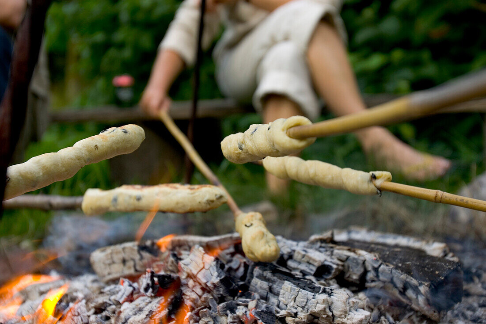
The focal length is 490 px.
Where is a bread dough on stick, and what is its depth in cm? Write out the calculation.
Location: (154, 198)
Edges: (82, 201), (225, 196)
Apparent span = √((225 - 82)² + (201 - 196)²) = 143 px
True span ≈ 18.0 cm
Depth = focal length × true span / apparent span = 490 × 18.0 / 143 = 61.7 cm
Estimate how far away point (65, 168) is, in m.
0.46
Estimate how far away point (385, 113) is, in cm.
39.7
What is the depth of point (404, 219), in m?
0.86
